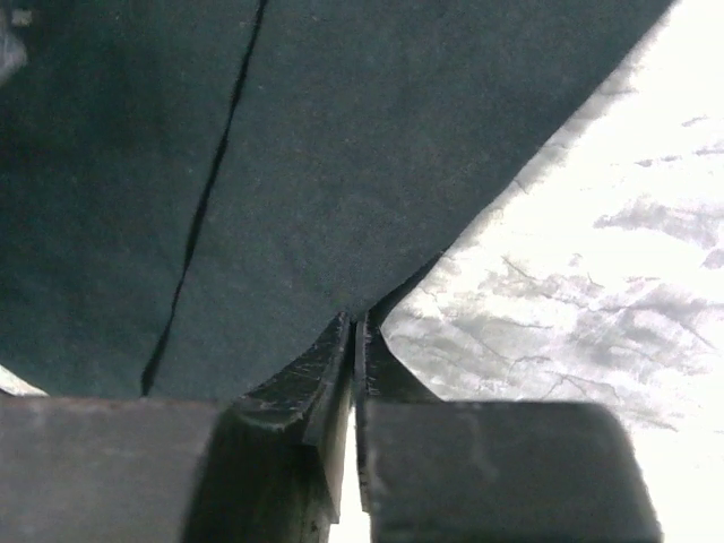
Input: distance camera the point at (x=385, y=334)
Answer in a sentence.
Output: The camera is 5.9 in from the point at (x=385, y=334).
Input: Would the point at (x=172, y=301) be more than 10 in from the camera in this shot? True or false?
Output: False.
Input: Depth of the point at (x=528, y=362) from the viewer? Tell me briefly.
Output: Maybe 5.4 in.
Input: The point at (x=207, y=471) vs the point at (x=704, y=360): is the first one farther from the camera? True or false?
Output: False.
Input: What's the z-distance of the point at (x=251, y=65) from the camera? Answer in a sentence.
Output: It's about 5.0 in away.
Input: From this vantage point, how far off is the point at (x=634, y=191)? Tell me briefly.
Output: Roughly 4.3 in from the viewpoint.
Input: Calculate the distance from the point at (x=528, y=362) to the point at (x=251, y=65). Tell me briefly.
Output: About 4.8 in.
